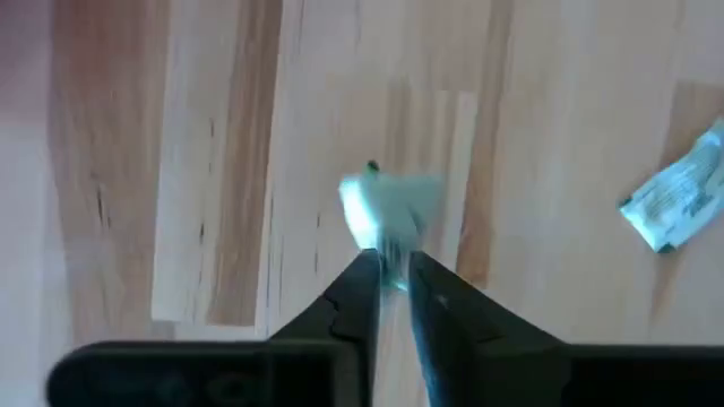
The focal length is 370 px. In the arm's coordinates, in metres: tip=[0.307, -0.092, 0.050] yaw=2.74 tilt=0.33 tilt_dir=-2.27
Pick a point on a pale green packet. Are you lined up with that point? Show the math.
Pale green packet: at (672, 207)
Where the gripper would land: (376, 246)
Error right in the image ≈ 0.137 m
Error up in the image ≈ 0.017 m
Image right, in the arm's axes = (cos(yaw), sin(yaw)) = (cos(2.74), sin(2.74)) = (-0.920, 0.391)
Image up, in the arm's axes = (-sin(yaw), cos(yaw)) = (-0.391, -0.920)
Move = error right × image right + error up × image up = 0.137 × (-0.920, 0.391) + 0.017 × (-0.391, -0.920) = (-0.133, 0.038) m
Target = tip + move = (0.307, -0.092) + (-0.133, 0.038) = (0.174, -0.054) m
Length of the move = √((-0.133)² + 0.038²) = 0.138 m
Lined up (within 0.02 m)? 0.138 ≥ 0.02, so no
